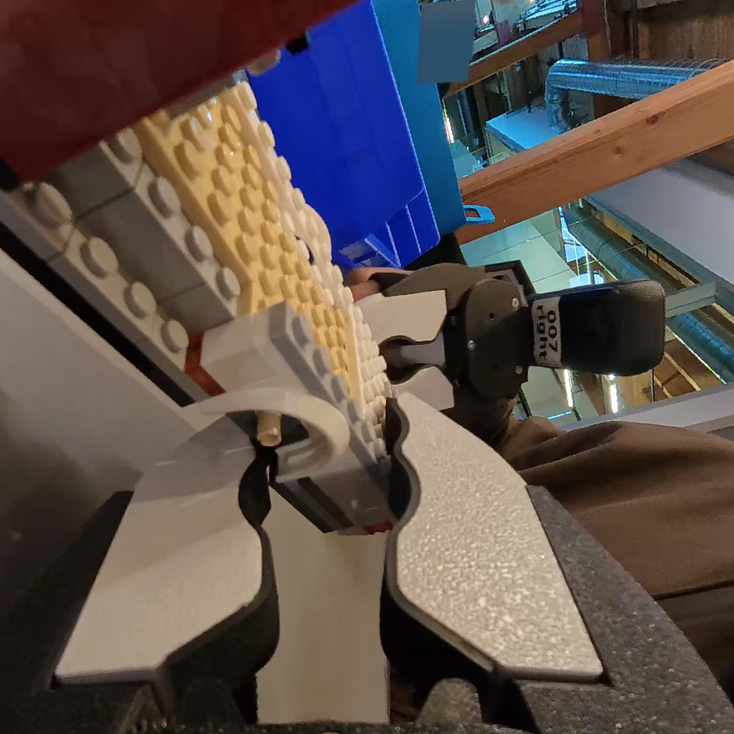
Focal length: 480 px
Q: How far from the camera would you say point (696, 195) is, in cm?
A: 402.9 centimetres
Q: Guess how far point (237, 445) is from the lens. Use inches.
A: 4.0 inches
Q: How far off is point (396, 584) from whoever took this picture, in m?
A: 0.070 metres
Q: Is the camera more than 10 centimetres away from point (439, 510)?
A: no
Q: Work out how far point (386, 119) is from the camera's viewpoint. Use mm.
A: 381 millimetres
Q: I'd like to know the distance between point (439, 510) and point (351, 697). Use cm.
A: 19.9 centimetres
